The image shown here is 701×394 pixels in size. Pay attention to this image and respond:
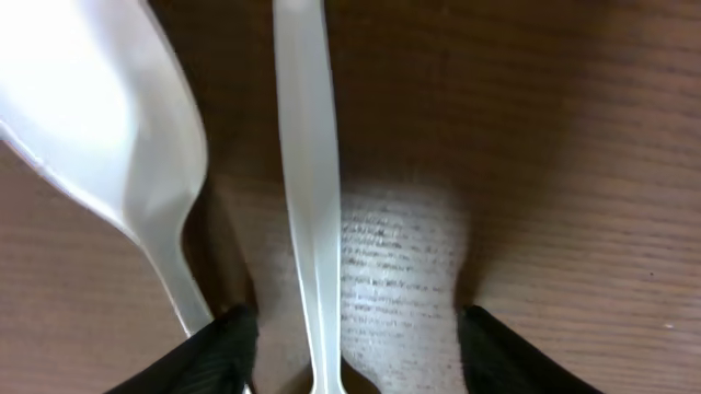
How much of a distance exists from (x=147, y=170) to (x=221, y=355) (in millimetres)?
41

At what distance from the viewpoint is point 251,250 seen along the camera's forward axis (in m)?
0.088

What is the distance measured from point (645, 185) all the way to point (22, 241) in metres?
0.148

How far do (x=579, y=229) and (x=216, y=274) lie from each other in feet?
0.301

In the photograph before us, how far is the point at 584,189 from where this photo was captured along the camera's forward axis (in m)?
0.081

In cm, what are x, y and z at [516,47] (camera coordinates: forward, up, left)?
(6.6, 2.8, -3.1)

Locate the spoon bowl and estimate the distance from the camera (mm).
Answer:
(111, 122), 65 mm

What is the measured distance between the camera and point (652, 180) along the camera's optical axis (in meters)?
0.080

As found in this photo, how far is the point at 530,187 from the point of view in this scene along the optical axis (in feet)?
0.265

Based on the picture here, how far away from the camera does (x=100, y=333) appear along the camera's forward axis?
101mm

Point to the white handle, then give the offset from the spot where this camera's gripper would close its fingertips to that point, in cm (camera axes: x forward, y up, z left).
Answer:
(308, 197), offset (-1.4, 3.4, 0.9)

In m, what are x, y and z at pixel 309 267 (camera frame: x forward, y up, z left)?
(0.090, -0.018, 0.011)

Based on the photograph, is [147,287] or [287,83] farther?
[147,287]

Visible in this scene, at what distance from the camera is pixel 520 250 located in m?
0.089

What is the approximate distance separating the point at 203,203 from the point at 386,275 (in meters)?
0.048

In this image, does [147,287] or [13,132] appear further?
[147,287]

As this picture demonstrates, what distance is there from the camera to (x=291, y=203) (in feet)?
0.267

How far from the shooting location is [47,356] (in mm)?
106
